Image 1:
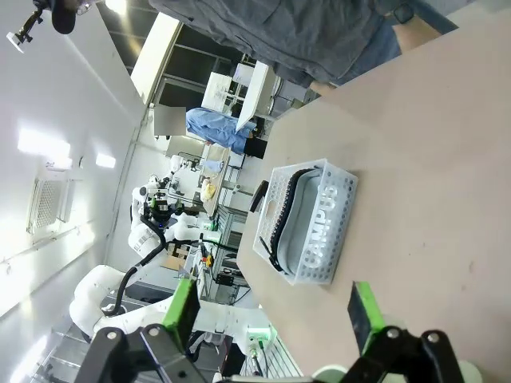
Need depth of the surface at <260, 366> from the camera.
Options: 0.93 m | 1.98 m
0.93 m
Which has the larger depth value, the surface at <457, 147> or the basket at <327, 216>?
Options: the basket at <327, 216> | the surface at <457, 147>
the basket at <327, 216>
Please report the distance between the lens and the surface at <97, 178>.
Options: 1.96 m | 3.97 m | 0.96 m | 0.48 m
3.97 m
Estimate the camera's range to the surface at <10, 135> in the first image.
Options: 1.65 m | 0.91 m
1.65 m
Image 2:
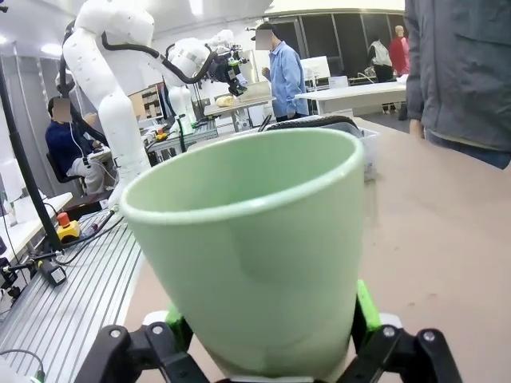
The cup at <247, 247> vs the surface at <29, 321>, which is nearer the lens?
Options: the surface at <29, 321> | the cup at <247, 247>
the cup at <247, 247>
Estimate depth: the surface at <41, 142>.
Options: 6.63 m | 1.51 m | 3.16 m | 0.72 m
3.16 m
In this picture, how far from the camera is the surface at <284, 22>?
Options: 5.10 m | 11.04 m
5.10 m
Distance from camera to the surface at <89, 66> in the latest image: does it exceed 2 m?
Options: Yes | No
No
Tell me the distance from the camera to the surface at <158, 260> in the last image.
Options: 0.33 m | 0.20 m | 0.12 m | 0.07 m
0.07 m
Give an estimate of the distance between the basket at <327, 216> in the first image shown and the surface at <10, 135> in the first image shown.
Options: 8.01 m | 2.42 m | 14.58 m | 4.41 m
2.42 m
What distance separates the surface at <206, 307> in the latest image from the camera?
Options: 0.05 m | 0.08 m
0.08 m
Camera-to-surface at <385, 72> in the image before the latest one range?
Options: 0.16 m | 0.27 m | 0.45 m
0.45 m
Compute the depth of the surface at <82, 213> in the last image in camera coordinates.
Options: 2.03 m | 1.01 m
2.03 m
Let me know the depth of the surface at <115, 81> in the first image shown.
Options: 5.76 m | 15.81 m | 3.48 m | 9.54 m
3.48 m
